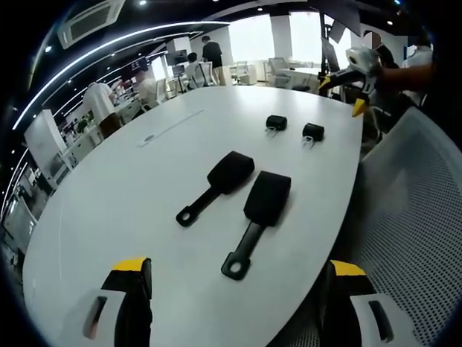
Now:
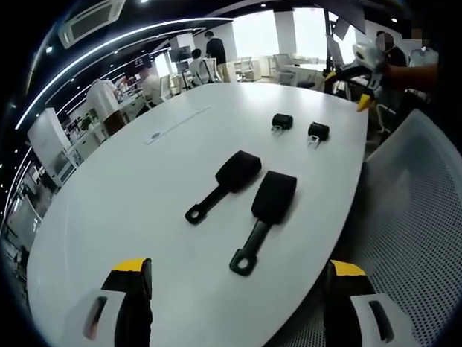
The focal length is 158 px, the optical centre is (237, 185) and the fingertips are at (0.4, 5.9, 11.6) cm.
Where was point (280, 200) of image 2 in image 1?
[274, 201]
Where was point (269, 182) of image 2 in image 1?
[262, 183]
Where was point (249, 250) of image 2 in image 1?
[242, 253]
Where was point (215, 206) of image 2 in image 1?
[206, 208]
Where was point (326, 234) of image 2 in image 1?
[323, 235]
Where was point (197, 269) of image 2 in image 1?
[188, 272]
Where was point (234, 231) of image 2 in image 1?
[226, 234]
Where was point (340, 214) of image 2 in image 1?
[336, 216]
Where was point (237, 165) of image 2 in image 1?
[229, 166]
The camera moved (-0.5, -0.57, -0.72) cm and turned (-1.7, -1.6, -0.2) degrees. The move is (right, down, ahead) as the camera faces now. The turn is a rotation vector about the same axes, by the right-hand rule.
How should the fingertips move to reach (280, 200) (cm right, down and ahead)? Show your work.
Same point in image 1: (274, 201)
Lens distortion: small
With the camera's turn undone = (274, 201) rotated by (1.7, 1.6, 0.2) degrees = (279, 197)
Shift in y = 197 - 200 = -3 px, too small to triangulate
Depth: about 21.3 cm
Right of the camera: about 6.0 cm
Down from the camera: about 2.1 cm
From the fingertips = (right, down, depth) - fingertips = (6.0, 2.1, 21.3) - (0.4, 5.9, 11.6) = (5.6, -3.8, 9.7) cm
Is that point where the fingertips would close? no
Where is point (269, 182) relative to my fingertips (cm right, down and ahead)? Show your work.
Same point in image 1: (262, 183)
Lens distortion: small
With the camera's turn undone = (262, 183) rotated by (1.7, 1.6, 0.2) degrees = (267, 178)
Shift in y = 178 - 182 = -4 px, too small to triangulate
Depth: about 23.3 cm
Right of the camera = (x - centre x) * depth / focal length = (269 - 237) * 23.3 / 158 = 4.7 cm
Down from the camera = (y - centre y) * depth / focal length = (182 - 185) * 23.3 / 158 = -0.4 cm
From the fingertips = (right, down, depth) - fingertips = (4.7, -0.4, 23.3) - (0.4, 5.9, 11.6) = (4.3, -6.3, 11.7) cm
Is that point where the fingertips would close? no
